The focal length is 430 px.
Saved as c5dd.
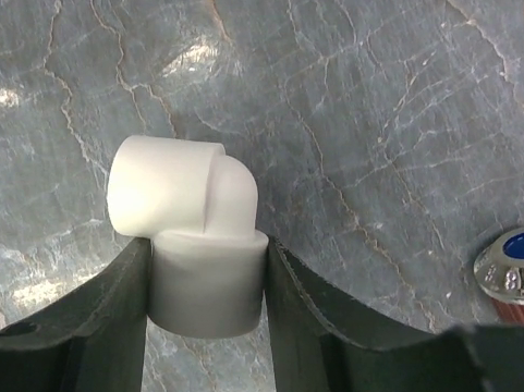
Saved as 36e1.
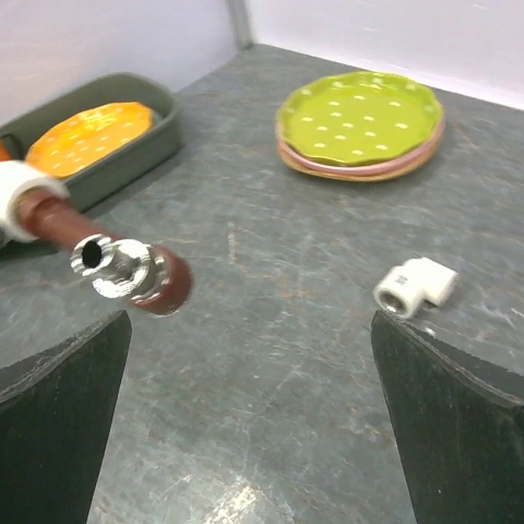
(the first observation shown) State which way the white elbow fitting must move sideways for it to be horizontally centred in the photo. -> right
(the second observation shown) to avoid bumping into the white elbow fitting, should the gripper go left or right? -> left
